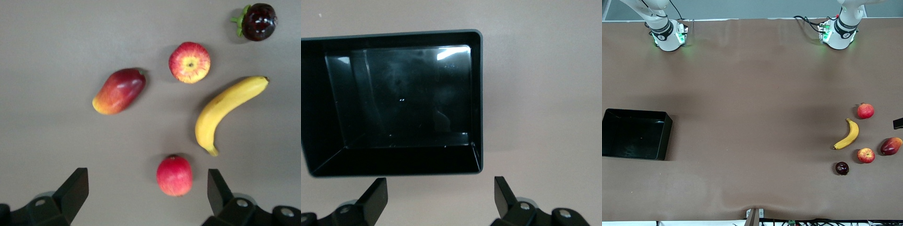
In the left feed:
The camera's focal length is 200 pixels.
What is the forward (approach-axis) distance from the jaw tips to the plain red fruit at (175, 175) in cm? 23.1 cm
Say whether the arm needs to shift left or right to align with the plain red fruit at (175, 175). right
